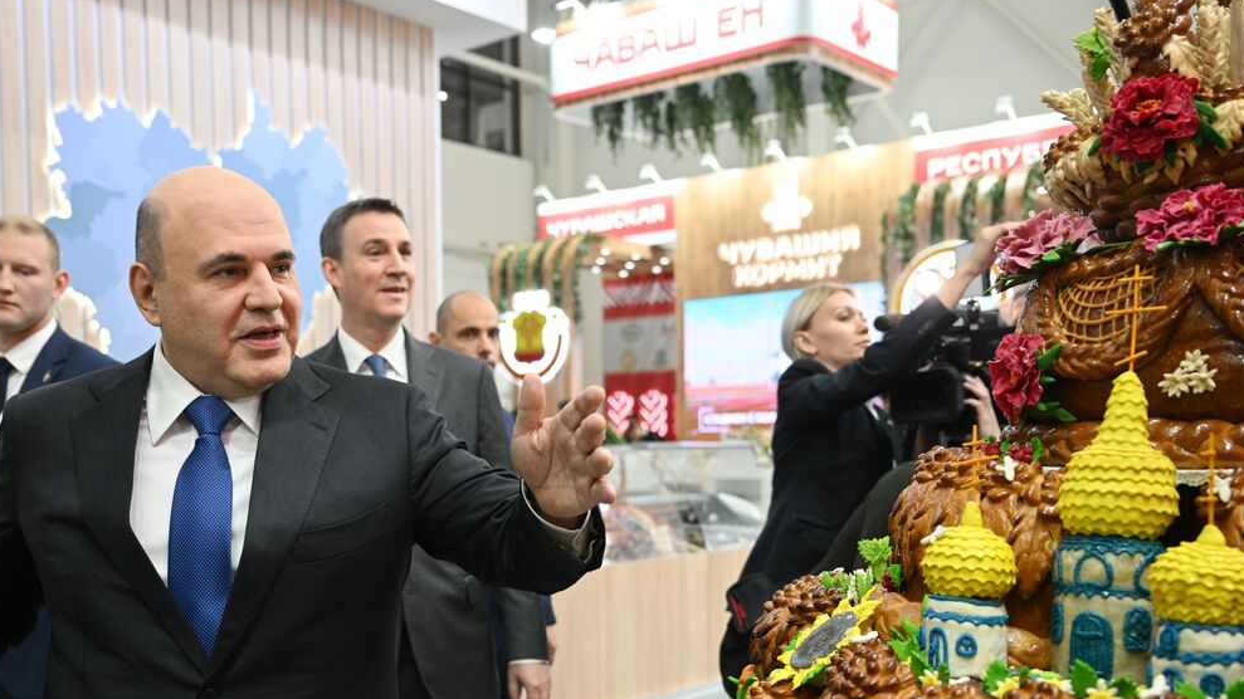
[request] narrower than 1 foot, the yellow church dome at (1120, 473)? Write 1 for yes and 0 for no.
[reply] 1
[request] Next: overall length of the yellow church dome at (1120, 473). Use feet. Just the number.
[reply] 0.6
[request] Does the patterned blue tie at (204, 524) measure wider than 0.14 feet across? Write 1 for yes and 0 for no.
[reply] 1
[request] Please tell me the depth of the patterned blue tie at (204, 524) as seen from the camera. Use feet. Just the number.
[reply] 6.5
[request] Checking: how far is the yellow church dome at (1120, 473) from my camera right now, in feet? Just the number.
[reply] 5.9
